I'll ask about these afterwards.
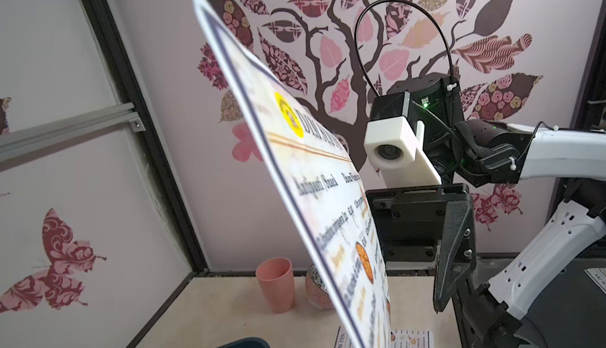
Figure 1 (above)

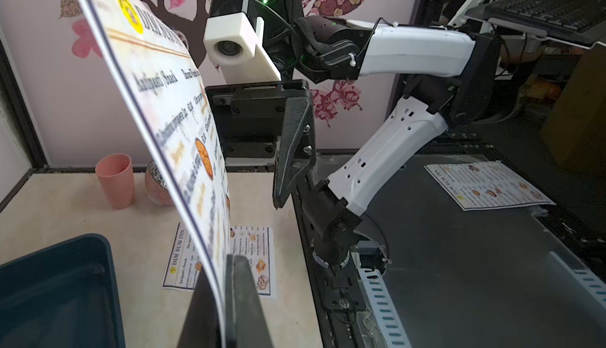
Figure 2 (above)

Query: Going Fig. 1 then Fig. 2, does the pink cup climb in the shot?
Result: yes
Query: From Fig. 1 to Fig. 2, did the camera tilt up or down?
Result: down
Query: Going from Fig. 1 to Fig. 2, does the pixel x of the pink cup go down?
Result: yes
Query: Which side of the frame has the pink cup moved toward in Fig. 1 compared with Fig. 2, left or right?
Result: right
